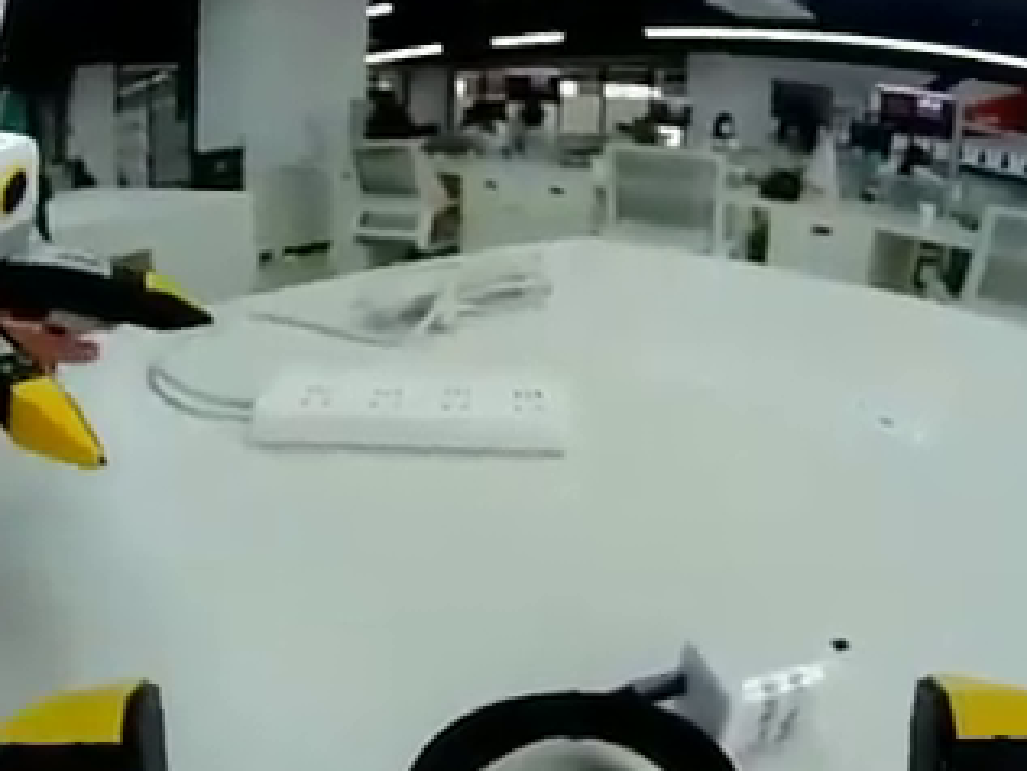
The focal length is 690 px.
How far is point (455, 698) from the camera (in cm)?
23.8
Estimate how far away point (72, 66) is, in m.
4.077
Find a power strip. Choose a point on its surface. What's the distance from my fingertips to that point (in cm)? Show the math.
Where the fingertips would meet: pixel (599, 678), depth ≈ 12.8 cm
Power strip: pixel (374, 406), depth ≈ 43.1 cm
Ahead = object depth − fingertip depth = 43.1 − 12.8 = 30.3 cm
Right of the fingertips ≈ -11.9 cm
Down from the fingertips ≈ -5.0 cm
Straight-line distance = √(ahead² + right² + down²) = √(30.3² + (-11.9)² + (-5.0)²) = 32.9 cm
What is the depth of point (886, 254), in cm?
226.9
